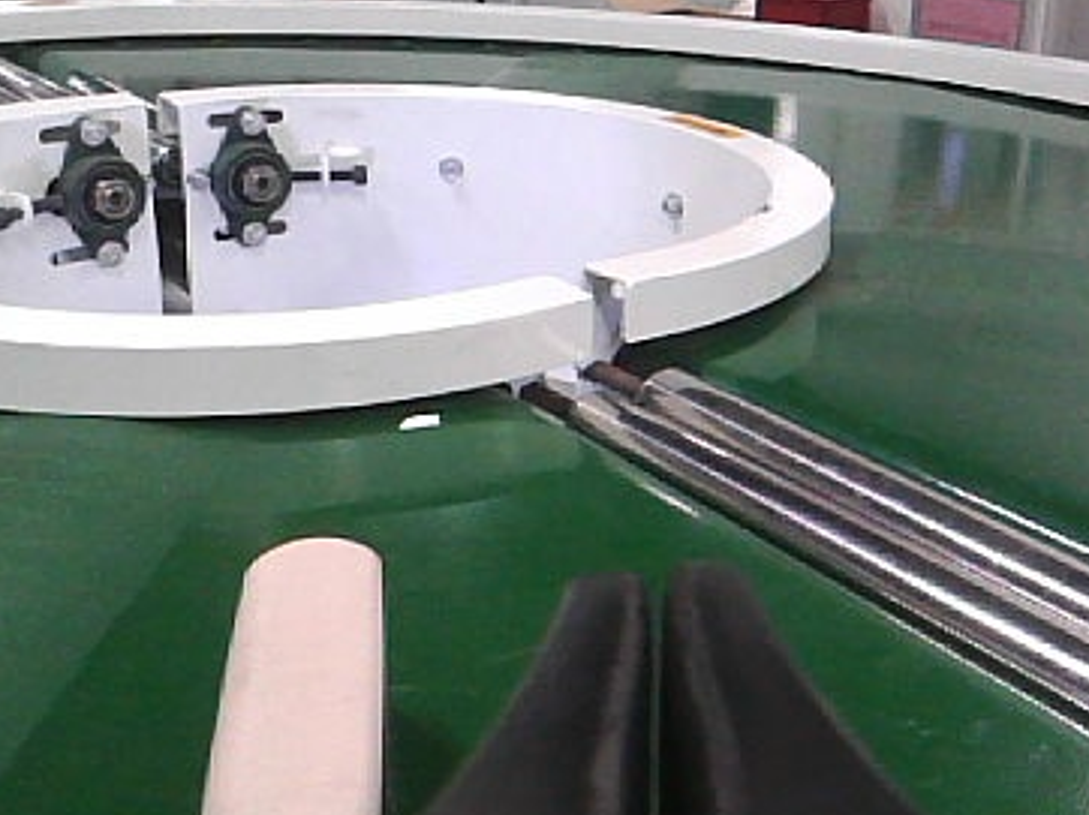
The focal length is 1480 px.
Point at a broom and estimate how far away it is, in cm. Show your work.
Location: (290, 747)
Opposite edges: (205, 775), (384, 794)
Span in pixels = √((384 − 205)² + (794 − 775)²) = 180 px
Real span ≈ 4.1 cm
Distance = focal length × real span ÷ span in pixels = 1480 × 4.1 ÷ 180 = 33.7 cm
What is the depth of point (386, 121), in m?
1.167
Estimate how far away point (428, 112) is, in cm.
116.8
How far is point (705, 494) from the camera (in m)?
0.591
